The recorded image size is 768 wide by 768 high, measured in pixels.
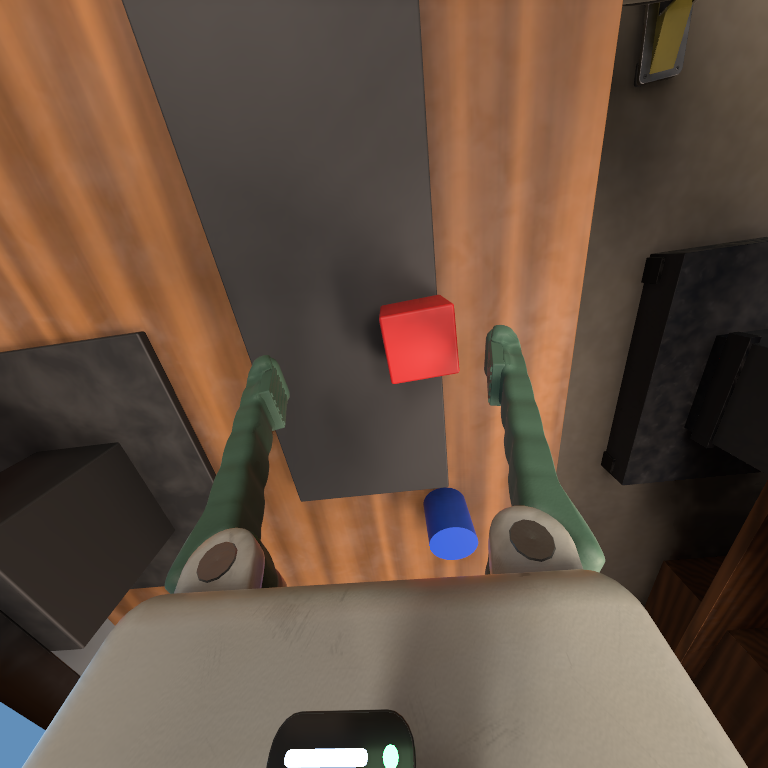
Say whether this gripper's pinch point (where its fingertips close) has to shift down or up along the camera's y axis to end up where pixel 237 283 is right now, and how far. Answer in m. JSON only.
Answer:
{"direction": "up", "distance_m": 0.067}

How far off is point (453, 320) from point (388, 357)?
5.0cm

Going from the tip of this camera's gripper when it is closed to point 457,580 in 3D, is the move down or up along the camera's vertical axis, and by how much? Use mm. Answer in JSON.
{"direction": "down", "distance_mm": 50}

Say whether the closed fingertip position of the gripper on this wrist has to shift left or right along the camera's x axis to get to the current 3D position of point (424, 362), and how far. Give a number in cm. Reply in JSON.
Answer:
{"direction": "right", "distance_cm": 3.0}

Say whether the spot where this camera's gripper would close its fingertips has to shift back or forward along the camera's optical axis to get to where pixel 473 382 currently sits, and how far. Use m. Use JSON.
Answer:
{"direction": "forward", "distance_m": 0.105}

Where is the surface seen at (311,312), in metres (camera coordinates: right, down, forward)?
(-0.060, -0.059, 0.232)

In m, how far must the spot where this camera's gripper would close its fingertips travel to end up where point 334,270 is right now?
0.094

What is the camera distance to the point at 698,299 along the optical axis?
0.869 metres

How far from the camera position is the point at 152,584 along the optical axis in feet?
1.335

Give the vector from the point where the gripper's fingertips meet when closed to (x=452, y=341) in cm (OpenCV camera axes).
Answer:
(4.8, -1.6, 1.3)

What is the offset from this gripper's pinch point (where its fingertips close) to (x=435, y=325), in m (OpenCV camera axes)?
(0.036, -0.026, 0.009)

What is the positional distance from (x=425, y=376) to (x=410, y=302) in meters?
0.059

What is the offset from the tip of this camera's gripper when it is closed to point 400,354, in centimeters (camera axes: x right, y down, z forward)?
(1.3, -0.7, 1.8)

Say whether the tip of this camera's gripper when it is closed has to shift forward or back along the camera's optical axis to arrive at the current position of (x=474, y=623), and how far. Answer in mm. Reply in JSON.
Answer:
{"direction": "back", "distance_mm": 131}

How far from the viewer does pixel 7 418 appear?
29.2 cm

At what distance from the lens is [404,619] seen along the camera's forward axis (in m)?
0.047

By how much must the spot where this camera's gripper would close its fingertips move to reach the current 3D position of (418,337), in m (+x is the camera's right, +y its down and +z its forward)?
(0.025, -0.018, 0.012)

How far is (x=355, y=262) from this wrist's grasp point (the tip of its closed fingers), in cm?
9.2

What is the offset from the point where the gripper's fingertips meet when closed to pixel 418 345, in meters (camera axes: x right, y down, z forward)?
(0.025, -0.013, 0.015)

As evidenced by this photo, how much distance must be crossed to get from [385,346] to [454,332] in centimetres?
4.7
